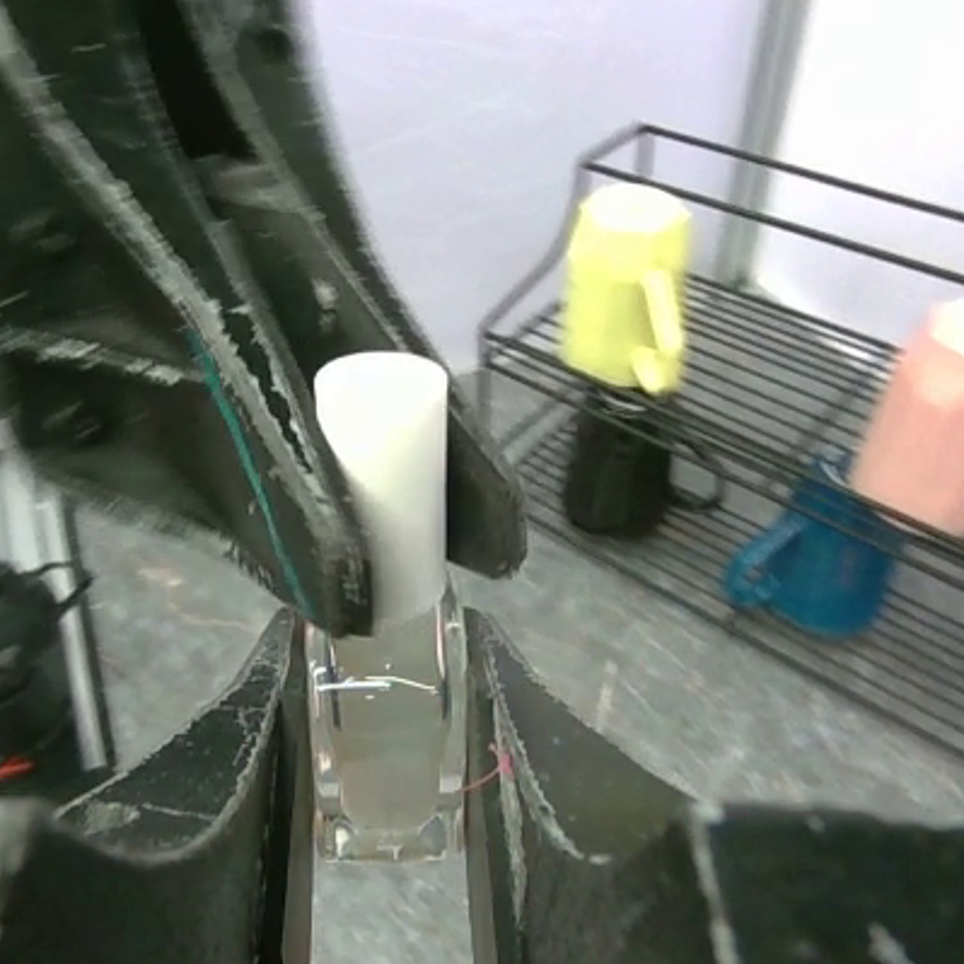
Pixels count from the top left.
| length estimate for the yellow mug at (x=631, y=242) | 0.13 meters |
| estimated width of the yellow mug at (x=631, y=242) | 0.07 meters |
| camera depth of the black mug at (x=619, y=479) | 0.68 meters |
| estimated depth of the blue mug at (x=817, y=568) | 0.61 meters |
